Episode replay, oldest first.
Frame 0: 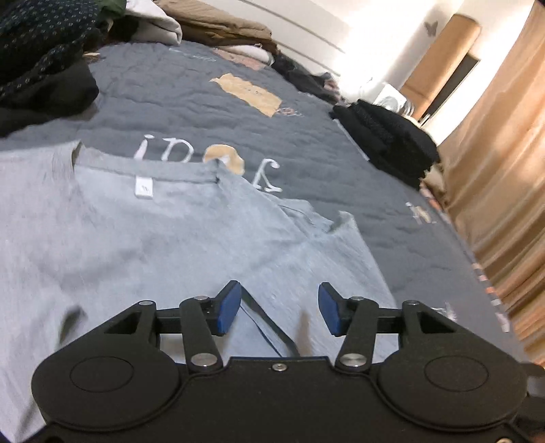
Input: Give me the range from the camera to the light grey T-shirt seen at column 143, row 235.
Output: It's 176 millimetres away.
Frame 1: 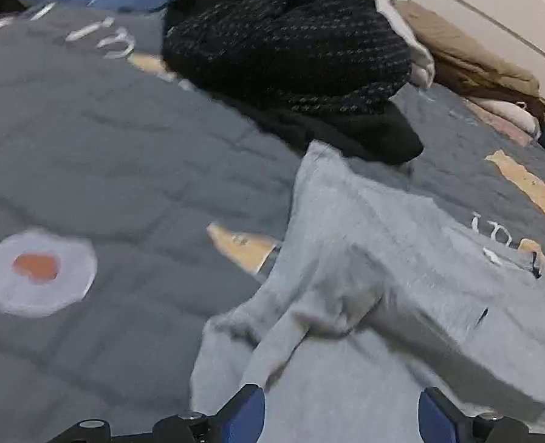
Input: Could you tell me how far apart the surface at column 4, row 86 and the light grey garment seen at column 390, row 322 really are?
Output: Roughly 418 millimetres.
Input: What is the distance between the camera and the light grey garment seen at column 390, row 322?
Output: I'd estimate 289 millimetres.
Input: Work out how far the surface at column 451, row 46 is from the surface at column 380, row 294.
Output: My estimate is 1266 millimetres.
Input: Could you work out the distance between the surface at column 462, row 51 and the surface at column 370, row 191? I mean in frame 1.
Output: About 1103 millimetres, straight-line.
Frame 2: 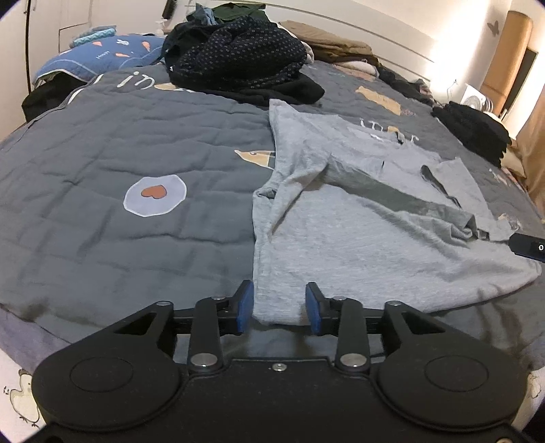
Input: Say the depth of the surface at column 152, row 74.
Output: Somewhere near 487 millimetres.
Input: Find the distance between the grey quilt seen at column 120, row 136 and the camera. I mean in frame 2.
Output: Roughly 303 millimetres from the viewpoint.
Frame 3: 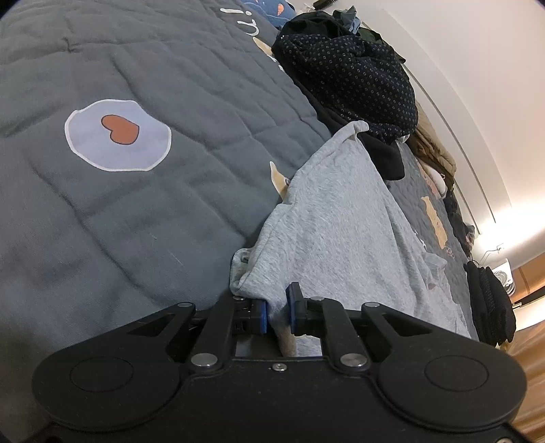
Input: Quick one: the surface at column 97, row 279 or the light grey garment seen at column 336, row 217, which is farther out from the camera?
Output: The light grey garment seen at column 336, row 217, it's more distant.
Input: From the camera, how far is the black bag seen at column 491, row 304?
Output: 668 millimetres or so.
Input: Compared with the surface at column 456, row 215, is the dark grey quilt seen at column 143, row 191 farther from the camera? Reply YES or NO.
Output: NO
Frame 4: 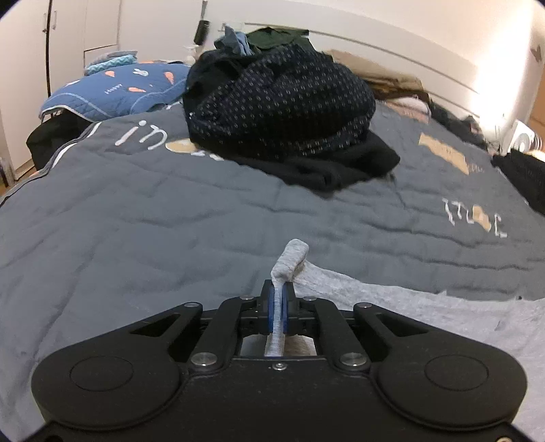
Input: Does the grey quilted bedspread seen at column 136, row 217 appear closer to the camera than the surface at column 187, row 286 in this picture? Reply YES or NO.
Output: NO
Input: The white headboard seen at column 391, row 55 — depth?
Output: It's 1209 millimetres away.
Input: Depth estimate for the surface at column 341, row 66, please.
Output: Looks like 376 millimetres.
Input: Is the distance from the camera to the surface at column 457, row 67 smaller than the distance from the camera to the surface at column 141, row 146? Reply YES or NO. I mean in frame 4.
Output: NO
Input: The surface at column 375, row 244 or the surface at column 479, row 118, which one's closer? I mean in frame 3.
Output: It's the surface at column 375, row 244.
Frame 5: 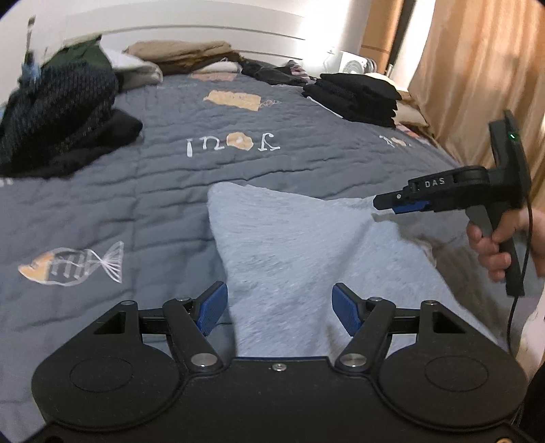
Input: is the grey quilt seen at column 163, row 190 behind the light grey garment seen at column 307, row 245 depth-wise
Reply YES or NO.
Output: YES
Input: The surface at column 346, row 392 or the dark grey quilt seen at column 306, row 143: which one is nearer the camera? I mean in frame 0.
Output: I'd say the surface at column 346, row 392.
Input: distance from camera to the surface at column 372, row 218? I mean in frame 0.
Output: Its depth is about 406 millimetres.
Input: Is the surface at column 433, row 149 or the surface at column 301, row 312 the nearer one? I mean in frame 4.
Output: The closer one is the surface at column 301, row 312.
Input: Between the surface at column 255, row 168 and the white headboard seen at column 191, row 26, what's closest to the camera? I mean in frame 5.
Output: The closer one is the surface at column 255, row 168.
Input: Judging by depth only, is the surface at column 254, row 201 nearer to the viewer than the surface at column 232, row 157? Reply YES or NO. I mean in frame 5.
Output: YES
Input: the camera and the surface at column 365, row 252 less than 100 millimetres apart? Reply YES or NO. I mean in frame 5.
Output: NO
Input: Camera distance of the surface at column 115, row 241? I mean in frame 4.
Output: 213 millimetres.
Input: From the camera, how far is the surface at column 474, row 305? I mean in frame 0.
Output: I'd say 406 millimetres.
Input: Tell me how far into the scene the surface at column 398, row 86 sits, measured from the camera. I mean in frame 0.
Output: Estimated at 1690 millimetres.
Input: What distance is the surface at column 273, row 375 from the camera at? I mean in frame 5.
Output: Roughly 56 millimetres from the viewpoint.
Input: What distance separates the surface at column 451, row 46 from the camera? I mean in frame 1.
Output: I'd estimate 1292 millimetres.
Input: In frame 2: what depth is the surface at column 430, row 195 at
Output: Roughly 364 millimetres from the viewpoint.
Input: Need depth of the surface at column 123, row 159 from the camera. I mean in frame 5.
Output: Its depth is about 371 millimetres.
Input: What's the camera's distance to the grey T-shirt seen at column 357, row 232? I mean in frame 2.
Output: Estimated at 254 millimetres.
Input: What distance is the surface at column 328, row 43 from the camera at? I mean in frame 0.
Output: Roughly 1332 millimetres from the viewpoint.
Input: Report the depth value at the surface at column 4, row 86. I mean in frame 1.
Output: It's 385 millimetres away.
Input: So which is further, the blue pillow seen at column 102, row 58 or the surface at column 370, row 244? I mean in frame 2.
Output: The blue pillow seen at column 102, row 58 is the farther one.
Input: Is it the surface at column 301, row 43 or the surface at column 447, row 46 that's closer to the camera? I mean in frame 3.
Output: The surface at column 301, row 43 is closest.
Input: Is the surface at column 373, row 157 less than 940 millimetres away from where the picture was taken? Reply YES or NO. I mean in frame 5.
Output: YES
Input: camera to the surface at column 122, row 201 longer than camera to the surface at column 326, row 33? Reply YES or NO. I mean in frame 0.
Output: NO
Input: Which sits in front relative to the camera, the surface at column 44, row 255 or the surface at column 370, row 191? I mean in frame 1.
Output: The closer one is the surface at column 44, row 255.
